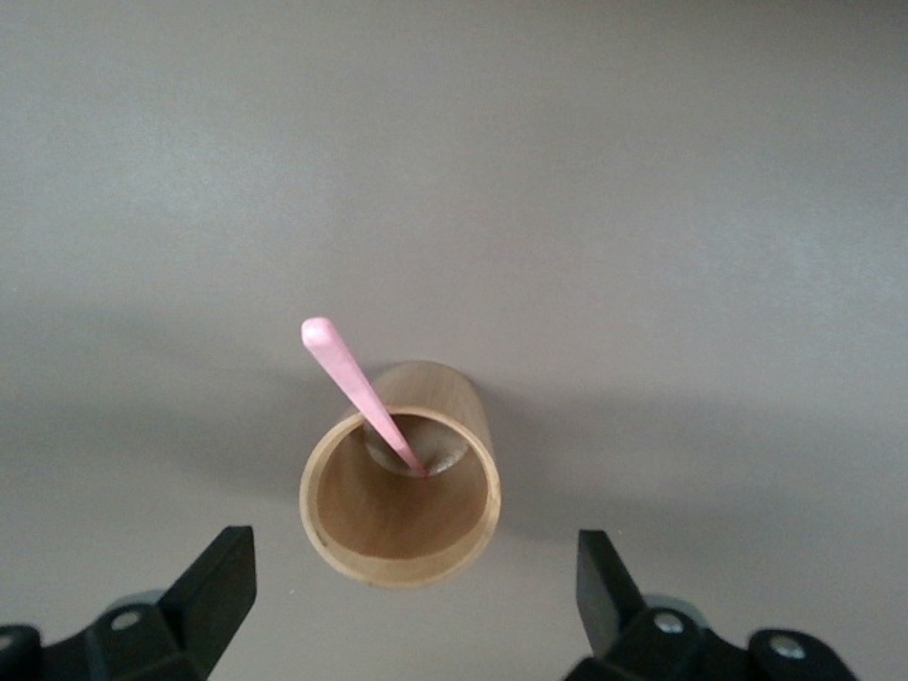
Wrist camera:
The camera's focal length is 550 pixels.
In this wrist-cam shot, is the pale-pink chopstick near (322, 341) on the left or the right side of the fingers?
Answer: left
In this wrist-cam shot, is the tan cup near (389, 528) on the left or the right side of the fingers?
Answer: left
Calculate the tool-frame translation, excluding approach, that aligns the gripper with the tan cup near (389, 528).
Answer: left: 2.2cm and down: 4.6cm
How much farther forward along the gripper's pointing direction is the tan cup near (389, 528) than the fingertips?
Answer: roughly 10.6cm
